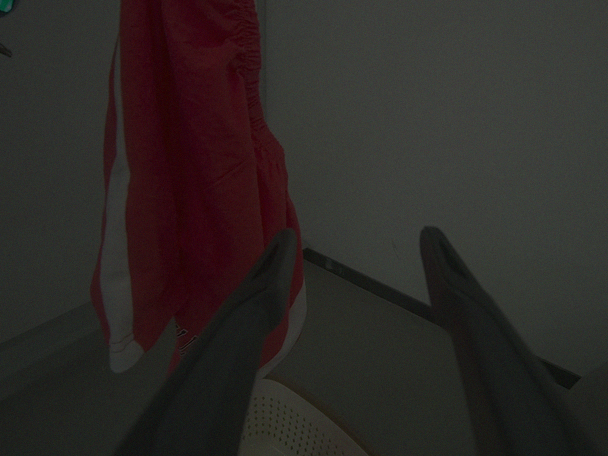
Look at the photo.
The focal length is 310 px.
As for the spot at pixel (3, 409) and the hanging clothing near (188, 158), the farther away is the spot at pixel (3, 409).
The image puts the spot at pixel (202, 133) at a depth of 18 cm.
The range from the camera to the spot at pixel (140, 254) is 18 cm.
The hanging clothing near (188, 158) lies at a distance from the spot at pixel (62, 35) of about 61 cm.
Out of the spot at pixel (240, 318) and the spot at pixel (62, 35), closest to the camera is the spot at pixel (240, 318).
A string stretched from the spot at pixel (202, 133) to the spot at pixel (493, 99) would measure 64 cm.
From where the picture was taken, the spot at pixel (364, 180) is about 86 cm away.
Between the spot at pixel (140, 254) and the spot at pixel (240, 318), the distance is 12 cm.
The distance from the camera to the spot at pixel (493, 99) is 60 cm.
